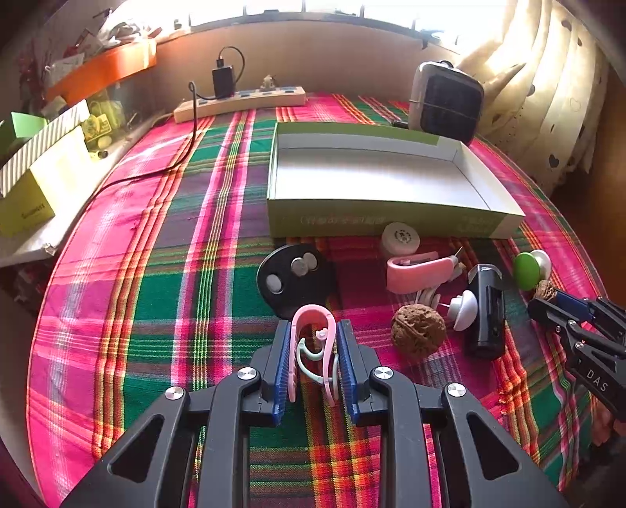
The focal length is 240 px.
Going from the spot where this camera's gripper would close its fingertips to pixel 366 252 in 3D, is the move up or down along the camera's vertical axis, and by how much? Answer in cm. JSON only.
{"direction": "up", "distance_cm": 4.4}

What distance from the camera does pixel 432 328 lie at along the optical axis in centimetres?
11.0

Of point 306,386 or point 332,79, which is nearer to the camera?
point 306,386

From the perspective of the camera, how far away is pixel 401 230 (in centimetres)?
16.0

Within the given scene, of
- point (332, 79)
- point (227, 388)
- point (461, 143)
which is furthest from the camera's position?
point (332, 79)

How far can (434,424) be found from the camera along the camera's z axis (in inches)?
2.35

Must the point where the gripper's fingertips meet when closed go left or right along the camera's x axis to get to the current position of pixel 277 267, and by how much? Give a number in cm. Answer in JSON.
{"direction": "left", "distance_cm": 1.9}

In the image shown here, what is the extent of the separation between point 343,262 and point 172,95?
621 millimetres

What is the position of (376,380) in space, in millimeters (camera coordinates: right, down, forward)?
(21, 38, 72)

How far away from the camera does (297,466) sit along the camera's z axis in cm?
8.9

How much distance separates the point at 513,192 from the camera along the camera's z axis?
258mm

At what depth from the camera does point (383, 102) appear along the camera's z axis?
450mm

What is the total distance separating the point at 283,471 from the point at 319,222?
15.3cm

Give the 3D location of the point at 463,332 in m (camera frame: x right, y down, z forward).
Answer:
(0.101, 0.045, 0.135)

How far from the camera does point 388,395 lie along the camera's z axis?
6.6 cm

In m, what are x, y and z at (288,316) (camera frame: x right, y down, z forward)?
(-0.013, 0.027, 0.126)

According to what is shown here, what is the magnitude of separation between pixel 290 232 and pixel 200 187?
0.387ft

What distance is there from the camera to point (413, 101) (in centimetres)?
27.3

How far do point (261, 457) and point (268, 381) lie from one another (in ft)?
0.206

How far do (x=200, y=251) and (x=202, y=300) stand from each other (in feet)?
0.138

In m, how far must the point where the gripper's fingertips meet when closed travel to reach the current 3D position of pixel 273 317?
0.025

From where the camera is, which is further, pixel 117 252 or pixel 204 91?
pixel 204 91

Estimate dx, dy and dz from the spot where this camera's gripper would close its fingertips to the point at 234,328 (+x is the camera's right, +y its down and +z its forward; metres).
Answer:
(-0.046, 0.002, 0.003)

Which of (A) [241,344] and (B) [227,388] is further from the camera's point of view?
(A) [241,344]

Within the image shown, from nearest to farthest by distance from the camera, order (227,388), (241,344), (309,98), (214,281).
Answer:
1. (227,388)
2. (241,344)
3. (214,281)
4. (309,98)

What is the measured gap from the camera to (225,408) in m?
0.058

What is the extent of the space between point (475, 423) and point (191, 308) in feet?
0.514
